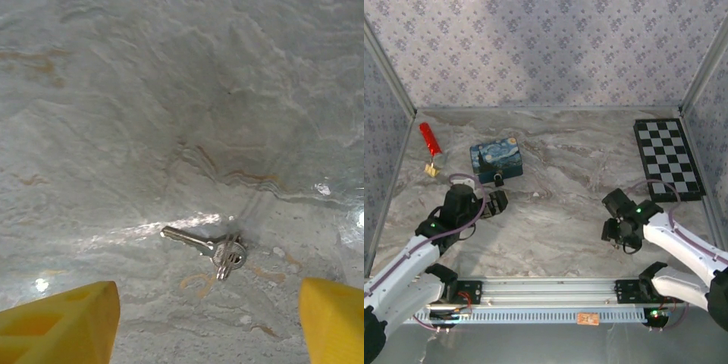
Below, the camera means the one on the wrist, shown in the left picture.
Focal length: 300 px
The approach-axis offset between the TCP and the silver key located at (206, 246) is 4 cm.
